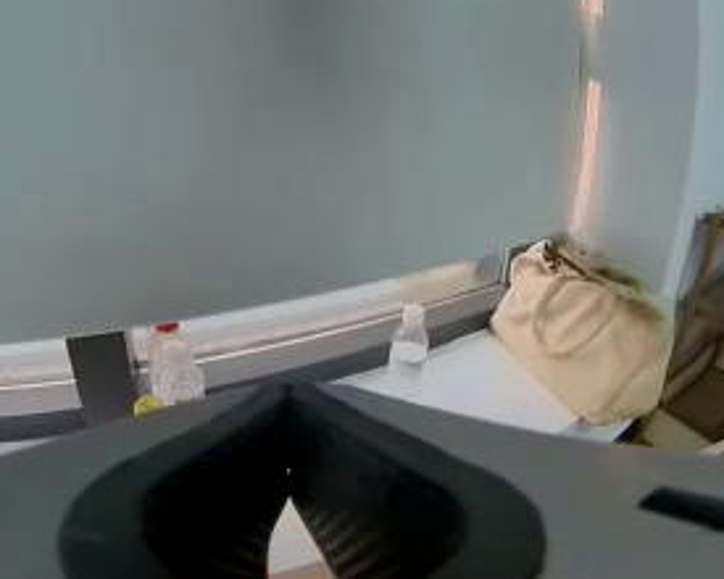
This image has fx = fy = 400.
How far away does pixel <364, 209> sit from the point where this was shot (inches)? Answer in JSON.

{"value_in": 20.2}

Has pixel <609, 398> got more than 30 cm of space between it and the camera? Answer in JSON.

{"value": true}

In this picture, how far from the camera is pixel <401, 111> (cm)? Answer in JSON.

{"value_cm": 48.8}

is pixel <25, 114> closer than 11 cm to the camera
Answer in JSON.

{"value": false}

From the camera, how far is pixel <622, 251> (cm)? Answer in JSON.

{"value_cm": 78.8}

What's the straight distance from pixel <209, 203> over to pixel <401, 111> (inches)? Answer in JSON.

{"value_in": 10.9}

